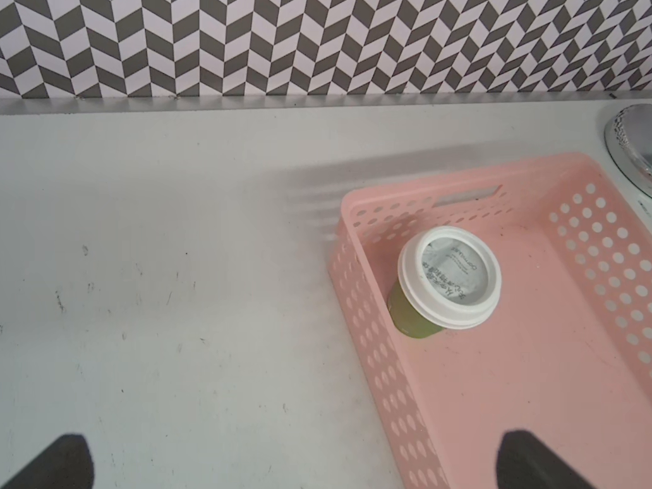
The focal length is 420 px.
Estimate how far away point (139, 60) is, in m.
0.43
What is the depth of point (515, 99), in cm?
57.2
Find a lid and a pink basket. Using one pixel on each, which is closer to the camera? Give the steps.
Lid: pixel (449, 273), depth ≈ 31.1 cm
Pink basket: pixel (601, 360), depth ≈ 37.2 cm
Compare the depths: 31.1 < 37.2
Answer: lid
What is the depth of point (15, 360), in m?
0.30
